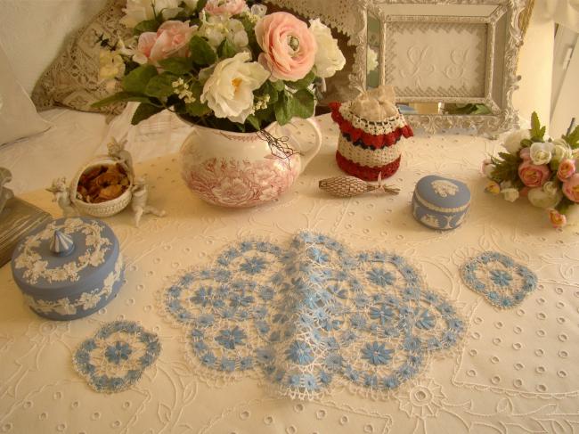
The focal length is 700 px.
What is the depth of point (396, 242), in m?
0.794
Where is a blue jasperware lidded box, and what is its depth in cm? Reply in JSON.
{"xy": [69, 267], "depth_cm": 68.3}
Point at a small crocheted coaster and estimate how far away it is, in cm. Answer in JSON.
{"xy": [116, 356], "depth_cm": 67.6}
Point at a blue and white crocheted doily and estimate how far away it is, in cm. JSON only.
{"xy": [310, 318], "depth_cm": 69.7}
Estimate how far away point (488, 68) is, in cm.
91.2
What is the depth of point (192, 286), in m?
0.746
